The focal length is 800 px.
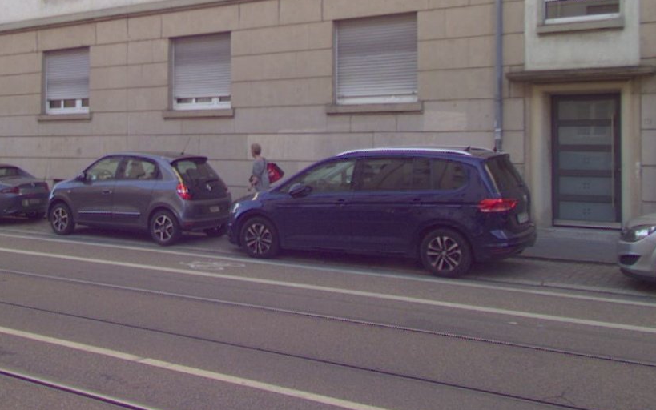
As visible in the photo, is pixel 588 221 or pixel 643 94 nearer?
pixel 643 94

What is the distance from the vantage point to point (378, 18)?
15.6 m

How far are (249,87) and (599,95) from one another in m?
6.50

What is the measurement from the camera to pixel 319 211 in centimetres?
1167

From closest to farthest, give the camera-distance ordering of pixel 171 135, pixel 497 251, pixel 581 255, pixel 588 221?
pixel 497 251
pixel 581 255
pixel 588 221
pixel 171 135

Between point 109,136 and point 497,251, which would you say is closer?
point 497,251

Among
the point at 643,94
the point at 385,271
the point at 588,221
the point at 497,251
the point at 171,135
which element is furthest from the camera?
the point at 171,135

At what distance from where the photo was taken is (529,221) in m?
11.2

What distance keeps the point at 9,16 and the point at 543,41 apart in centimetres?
1353

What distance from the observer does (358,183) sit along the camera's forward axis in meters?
11.3

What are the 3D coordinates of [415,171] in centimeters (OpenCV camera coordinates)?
(113, -45, 1119)

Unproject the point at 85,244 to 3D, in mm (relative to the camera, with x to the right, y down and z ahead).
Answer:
(-4182, 707, 13465)

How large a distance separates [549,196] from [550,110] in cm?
140

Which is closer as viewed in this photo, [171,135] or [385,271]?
[385,271]

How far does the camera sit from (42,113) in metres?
19.6

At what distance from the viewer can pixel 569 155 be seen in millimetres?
14561

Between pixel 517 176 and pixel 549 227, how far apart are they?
341 cm

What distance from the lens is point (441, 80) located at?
48.8 ft

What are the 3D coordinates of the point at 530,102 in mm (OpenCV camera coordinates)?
(3313, -1703, 14281)

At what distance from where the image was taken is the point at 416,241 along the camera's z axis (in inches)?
434

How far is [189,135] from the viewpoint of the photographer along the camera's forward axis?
57.2 feet

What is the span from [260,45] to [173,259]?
6470 millimetres

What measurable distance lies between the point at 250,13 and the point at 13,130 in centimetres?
780
